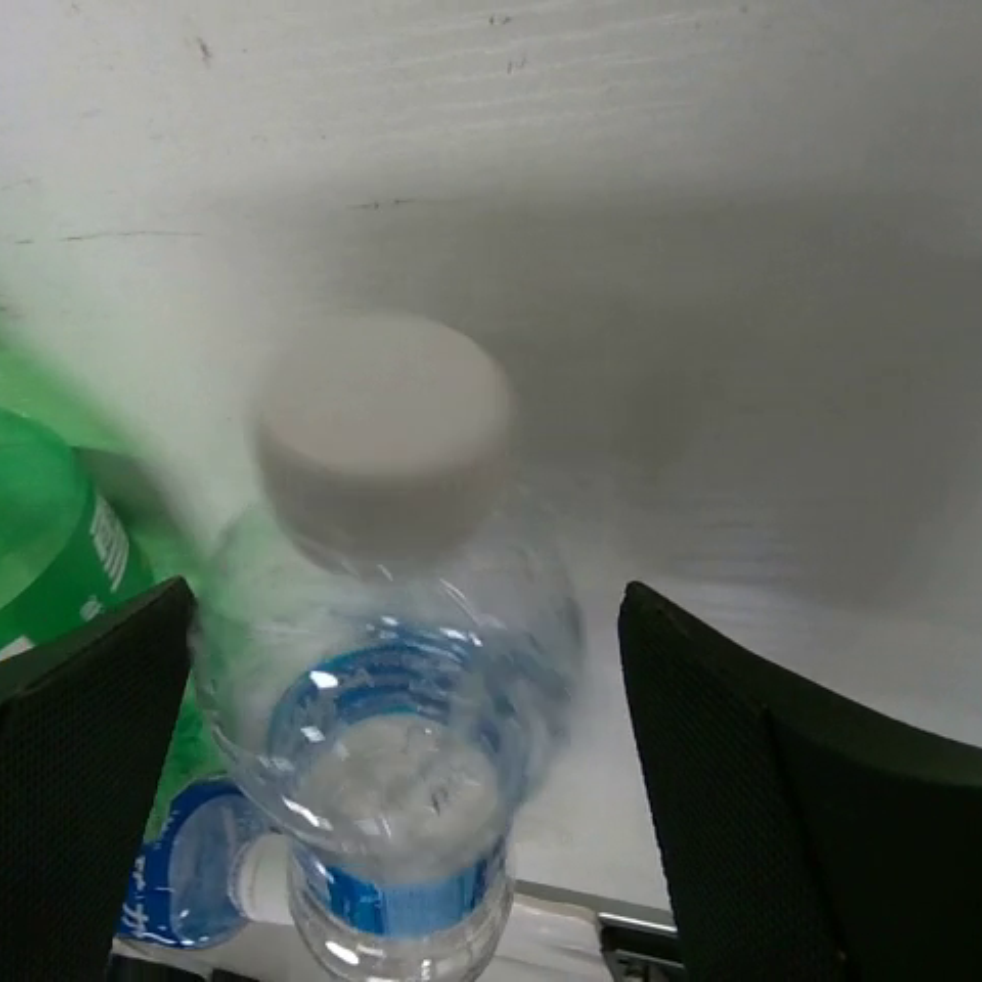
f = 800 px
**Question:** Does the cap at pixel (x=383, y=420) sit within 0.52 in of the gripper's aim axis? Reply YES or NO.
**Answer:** NO.

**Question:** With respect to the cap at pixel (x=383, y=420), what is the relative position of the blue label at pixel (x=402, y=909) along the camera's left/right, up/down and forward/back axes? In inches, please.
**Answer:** right 0.1 / down 4.1 / forward 1.1

